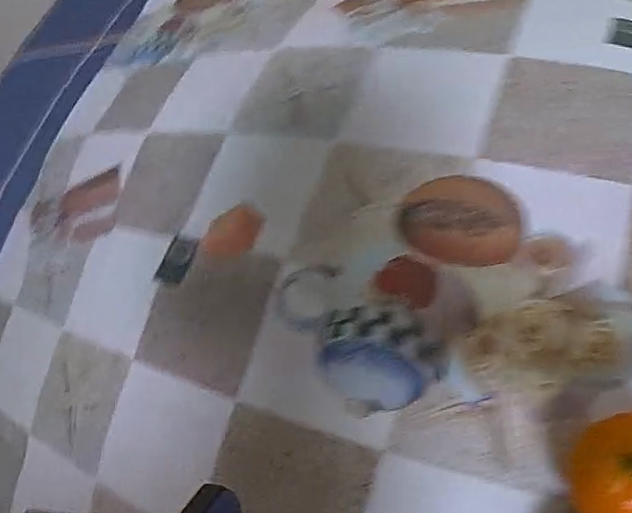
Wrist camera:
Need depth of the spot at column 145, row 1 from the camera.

42.5 cm

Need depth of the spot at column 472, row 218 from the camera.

20.3 cm

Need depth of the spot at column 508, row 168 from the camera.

20.6 cm

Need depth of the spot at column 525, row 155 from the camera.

20.5 cm

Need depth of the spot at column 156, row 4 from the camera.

40.7 cm

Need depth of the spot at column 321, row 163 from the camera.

24.5 cm

